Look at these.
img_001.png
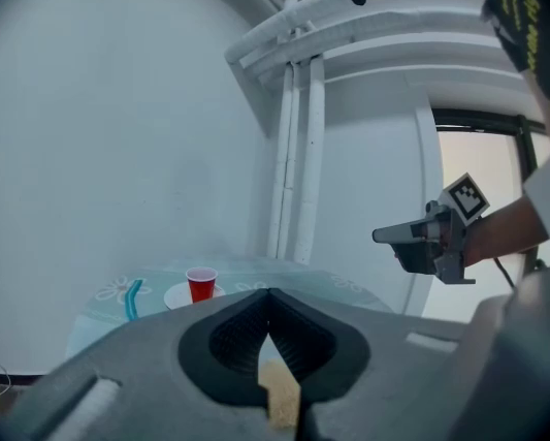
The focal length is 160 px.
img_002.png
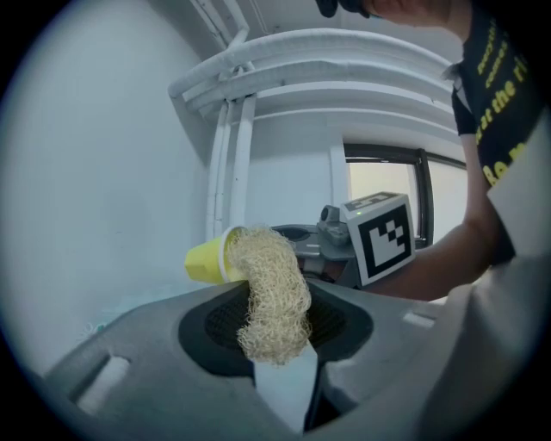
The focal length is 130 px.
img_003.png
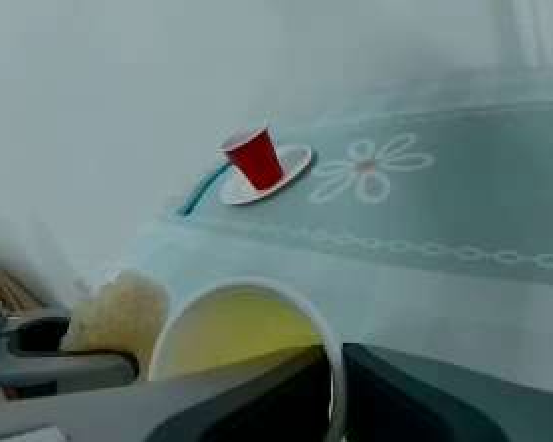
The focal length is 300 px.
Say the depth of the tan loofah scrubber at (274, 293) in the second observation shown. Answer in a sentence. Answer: The camera is separated from the tan loofah scrubber at (274, 293) in the second observation shown by 7.9 cm.
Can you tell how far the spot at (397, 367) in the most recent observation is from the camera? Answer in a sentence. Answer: The picture puts the spot at (397, 367) in the most recent observation at a depth of 8.6 cm.
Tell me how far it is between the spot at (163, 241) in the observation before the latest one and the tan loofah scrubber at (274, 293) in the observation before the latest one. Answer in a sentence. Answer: The Euclidean distance from the spot at (163, 241) in the observation before the latest one to the tan loofah scrubber at (274, 293) in the observation before the latest one measures 99.1 cm.
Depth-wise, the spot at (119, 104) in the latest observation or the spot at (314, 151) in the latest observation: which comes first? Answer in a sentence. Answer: Weighing the spot at (119, 104) in the latest observation against the spot at (314, 151) in the latest observation for camera distance, the nearer is the spot at (314, 151) in the latest observation.
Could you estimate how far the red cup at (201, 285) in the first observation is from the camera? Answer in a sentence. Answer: The camera sees the red cup at (201, 285) in the first observation at a depth of 31.4 cm.
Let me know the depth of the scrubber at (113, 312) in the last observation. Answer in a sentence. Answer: Seen from the camera, the scrubber at (113, 312) in the last observation lies at a depth of 19.9 cm.
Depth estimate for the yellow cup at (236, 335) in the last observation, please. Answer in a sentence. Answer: The yellow cup at (236, 335) in the last observation lies at roughly 12.9 cm from the camera.
